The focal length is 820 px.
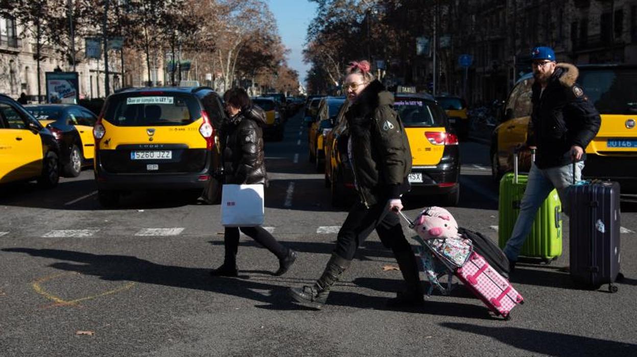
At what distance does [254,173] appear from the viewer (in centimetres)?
691

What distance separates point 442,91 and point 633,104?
217 feet

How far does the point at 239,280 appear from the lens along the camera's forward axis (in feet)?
22.9

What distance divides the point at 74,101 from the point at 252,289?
2798 centimetres

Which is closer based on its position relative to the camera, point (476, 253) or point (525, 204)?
point (476, 253)

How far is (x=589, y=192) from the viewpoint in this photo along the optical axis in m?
6.15

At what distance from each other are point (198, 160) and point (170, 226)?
157 centimetres

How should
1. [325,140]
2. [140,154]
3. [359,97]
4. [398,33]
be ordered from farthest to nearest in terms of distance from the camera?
[398,33] > [325,140] > [140,154] > [359,97]

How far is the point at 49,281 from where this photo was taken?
702cm

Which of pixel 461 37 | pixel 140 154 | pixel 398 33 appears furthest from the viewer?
pixel 398 33

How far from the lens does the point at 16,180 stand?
42.2 ft

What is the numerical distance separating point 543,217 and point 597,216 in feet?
3.52

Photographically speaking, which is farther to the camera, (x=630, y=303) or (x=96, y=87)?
(x=96, y=87)

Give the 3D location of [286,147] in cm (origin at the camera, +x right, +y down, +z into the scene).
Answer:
(-102, -101, 2650)

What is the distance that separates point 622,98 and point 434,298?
5.69m

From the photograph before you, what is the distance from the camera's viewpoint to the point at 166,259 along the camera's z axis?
7.95 meters

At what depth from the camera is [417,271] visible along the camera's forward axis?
19.4 ft

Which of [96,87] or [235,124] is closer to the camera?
[235,124]

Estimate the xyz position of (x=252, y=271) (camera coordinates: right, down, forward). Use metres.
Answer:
(-0.59, 0.82, 7.27)

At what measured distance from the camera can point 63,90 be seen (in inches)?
1351

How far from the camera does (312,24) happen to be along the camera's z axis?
240 feet

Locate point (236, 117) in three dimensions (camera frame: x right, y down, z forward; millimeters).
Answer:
(-701, -516, 7020)

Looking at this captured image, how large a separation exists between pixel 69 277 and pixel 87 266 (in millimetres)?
479
